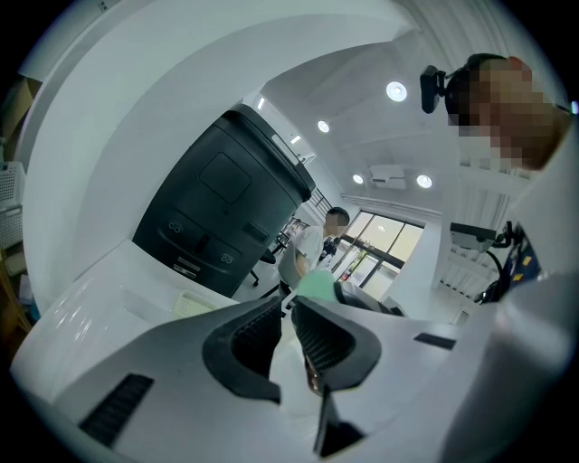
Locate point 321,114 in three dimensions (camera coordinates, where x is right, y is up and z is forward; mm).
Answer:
(1080, 3868, 3641)

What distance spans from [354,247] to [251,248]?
5.558m

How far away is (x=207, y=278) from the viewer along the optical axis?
51.1cm

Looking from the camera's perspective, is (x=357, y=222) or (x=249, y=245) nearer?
(x=249, y=245)

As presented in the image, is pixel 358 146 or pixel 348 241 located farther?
pixel 348 241

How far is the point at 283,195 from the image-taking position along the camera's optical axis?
54.7cm

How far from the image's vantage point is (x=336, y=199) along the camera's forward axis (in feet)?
20.433

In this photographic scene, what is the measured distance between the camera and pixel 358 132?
3.473 metres

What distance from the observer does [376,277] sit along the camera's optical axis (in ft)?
13.306

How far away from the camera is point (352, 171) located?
16.513ft

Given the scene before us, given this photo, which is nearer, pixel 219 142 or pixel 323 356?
pixel 323 356

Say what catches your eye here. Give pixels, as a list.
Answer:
- soap (317, 284)

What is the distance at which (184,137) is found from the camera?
8.47 inches

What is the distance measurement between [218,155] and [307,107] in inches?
203.06

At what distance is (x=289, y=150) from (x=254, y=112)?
0.553ft

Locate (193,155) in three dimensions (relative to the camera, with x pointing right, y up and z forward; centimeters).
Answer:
(-31.8, 25.1, 36.7)

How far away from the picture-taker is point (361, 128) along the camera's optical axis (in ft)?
10.848

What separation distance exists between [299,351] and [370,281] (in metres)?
4.798
